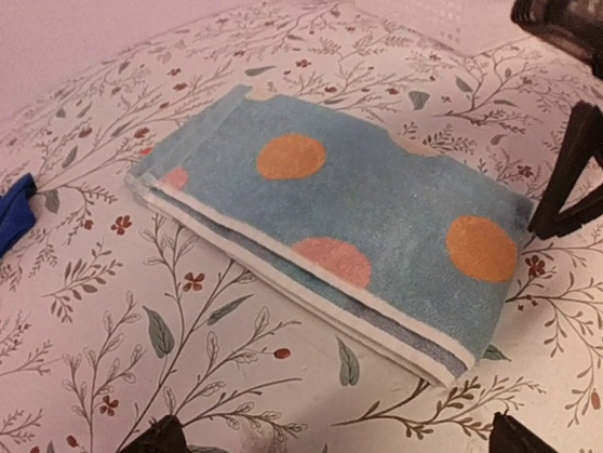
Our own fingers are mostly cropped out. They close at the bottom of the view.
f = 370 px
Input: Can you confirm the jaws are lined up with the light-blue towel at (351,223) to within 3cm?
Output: Yes
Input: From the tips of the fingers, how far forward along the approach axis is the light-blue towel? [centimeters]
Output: 13.2cm
